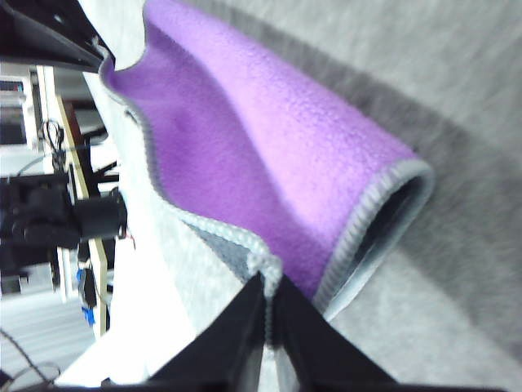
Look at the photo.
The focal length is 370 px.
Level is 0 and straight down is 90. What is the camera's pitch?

About 31 degrees.

